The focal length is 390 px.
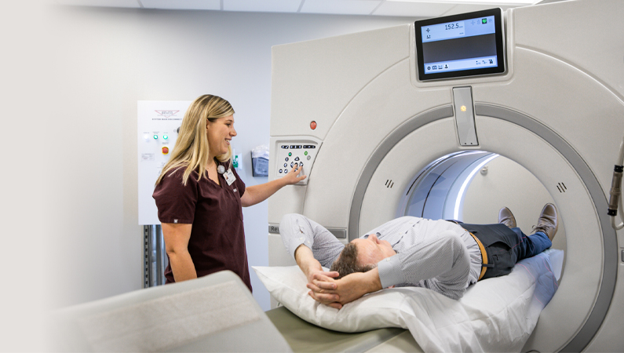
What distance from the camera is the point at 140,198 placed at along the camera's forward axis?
279cm

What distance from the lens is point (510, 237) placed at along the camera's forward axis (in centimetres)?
184

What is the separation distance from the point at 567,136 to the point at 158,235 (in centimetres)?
268

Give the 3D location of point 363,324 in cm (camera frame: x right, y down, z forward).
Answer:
(14, 40, 106)

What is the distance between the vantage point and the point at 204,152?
1447 mm

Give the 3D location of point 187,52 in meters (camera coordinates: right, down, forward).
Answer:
(-0.98, -0.98, 3.09)

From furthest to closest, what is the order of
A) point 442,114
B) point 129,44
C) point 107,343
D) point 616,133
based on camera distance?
point 129,44 > point 442,114 > point 616,133 > point 107,343

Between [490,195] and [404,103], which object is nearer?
[404,103]

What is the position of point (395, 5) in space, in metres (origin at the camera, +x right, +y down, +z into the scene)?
(0.63, -1.29, 2.96)

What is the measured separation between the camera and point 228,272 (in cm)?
70

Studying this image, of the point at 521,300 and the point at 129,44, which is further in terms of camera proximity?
the point at 129,44

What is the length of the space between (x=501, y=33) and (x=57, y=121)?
57.9 inches

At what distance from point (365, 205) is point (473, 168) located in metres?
0.87

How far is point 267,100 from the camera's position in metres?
3.18

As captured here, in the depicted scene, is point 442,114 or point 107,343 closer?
point 107,343

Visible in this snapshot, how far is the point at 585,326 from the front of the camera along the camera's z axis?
131 cm

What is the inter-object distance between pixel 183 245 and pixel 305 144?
0.69m

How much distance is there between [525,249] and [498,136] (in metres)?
0.75

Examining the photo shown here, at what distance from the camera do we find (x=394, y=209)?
5.36 ft

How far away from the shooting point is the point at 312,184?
5.63 feet

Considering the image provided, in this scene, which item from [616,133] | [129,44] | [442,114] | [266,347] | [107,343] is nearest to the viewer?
[107,343]

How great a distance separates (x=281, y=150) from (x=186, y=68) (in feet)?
5.60

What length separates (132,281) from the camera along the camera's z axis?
2.97m
